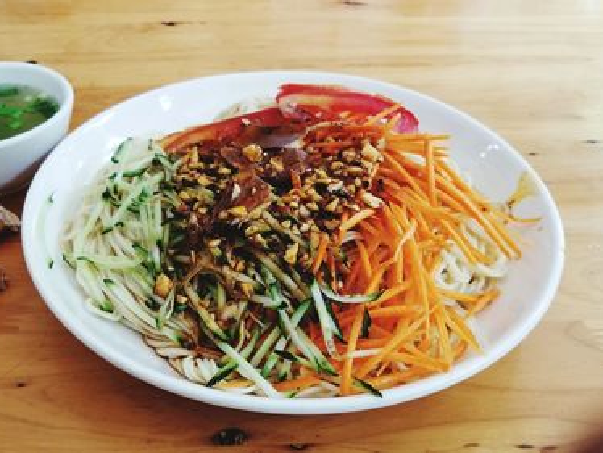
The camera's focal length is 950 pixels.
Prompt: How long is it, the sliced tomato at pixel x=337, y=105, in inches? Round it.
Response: 3 inches

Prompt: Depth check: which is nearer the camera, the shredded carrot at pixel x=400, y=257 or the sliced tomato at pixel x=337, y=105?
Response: the shredded carrot

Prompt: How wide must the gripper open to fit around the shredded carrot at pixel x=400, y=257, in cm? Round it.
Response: 13 centimetres

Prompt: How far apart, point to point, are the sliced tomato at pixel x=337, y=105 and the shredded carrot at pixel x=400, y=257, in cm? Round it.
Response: 13 centimetres

